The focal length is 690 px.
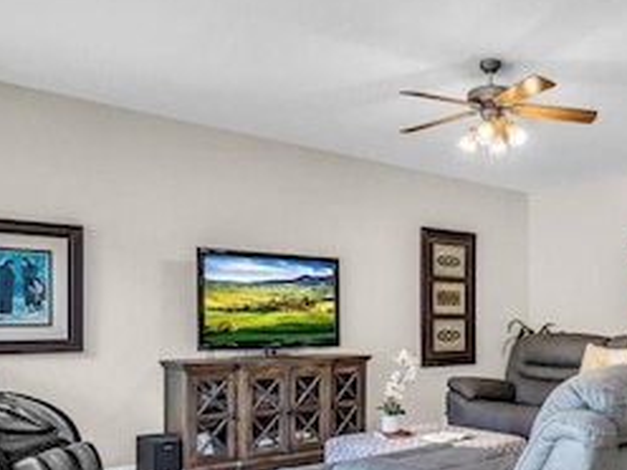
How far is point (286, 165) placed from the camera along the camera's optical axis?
571cm

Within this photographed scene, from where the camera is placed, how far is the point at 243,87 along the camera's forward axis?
4.48 meters

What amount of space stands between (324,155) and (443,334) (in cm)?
198

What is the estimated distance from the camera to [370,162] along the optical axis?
6143mm

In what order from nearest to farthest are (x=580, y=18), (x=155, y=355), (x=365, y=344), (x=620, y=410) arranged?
(x=620, y=410) < (x=580, y=18) < (x=155, y=355) < (x=365, y=344)

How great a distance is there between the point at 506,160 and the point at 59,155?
342cm

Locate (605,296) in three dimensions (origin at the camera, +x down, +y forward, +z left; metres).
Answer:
(0.59, 6.31, -2.86)

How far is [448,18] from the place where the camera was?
3.32 m

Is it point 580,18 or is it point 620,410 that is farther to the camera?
point 580,18

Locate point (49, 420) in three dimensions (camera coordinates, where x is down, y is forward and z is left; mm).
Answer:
(1000, 3872, 1337)

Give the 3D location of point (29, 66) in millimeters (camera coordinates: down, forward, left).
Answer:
(-876, 4411, 1489)

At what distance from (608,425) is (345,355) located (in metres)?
4.00

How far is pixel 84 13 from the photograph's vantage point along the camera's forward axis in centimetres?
364

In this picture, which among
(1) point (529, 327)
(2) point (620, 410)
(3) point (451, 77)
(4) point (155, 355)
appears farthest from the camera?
(1) point (529, 327)

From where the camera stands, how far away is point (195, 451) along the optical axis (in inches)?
180

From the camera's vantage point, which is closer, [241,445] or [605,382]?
[605,382]

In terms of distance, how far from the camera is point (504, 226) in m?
7.01

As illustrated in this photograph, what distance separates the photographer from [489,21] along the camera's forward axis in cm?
330

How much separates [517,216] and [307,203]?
2.58 meters

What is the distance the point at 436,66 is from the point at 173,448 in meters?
2.83

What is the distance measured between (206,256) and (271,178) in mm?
885

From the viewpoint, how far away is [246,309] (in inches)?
207

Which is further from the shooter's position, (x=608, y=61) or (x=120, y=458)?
(x=120, y=458)
